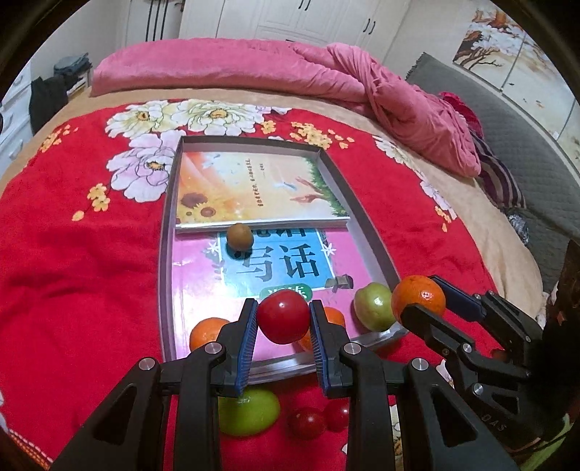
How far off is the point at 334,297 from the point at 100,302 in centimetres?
23.1

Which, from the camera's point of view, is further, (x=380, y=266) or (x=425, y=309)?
(x=380, y=266)

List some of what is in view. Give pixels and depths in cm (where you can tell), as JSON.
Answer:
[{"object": "grey tray", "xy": [165, 254], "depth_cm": 17.3}, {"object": "small brown fruit", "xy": [239, 236], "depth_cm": 20.3}, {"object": "green fruit", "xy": [373, 310], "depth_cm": 18.2}, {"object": "red flowered blanket", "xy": [73, 254]}, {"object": "red tomato", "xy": [284, 316], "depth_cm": 10.5}, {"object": "pink quilt", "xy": [290, 69], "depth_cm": 52.3}]

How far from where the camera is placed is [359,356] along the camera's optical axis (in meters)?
0.07

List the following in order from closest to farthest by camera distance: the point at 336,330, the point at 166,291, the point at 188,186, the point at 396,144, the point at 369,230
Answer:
1. the point at 336,330
2. the point at 166,291
3. the point at 188,186
4. the point at 369,230
5. the point at 396,144

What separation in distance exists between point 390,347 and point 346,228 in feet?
0.51

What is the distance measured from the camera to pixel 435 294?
0.12 m

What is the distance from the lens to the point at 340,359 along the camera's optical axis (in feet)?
0.24

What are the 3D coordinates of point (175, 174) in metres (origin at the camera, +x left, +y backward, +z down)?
(0.128, -0.227, -0.085)

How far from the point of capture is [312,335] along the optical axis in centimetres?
10.1

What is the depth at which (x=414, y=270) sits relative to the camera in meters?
0.27

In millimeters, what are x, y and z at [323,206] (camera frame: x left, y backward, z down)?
(-47, -274, -52)

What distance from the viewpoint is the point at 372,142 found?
0.45m

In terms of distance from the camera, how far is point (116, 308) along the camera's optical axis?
152 millimetres

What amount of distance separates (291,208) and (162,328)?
187mm

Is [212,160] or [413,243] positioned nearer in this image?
[212,160]

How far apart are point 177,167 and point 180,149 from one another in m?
0.04

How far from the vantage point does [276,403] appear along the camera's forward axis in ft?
0.44
